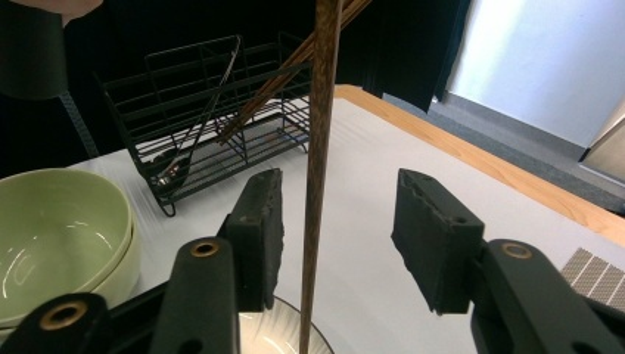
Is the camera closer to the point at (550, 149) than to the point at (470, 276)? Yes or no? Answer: no
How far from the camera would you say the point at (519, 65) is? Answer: 1.521 metres
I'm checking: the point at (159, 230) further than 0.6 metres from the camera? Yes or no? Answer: no
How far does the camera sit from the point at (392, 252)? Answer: 0.314 metres
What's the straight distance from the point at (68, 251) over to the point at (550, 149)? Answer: 1.869 metres
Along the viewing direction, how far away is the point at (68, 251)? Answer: 0.272 metres
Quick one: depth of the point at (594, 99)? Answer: 1.350 metres
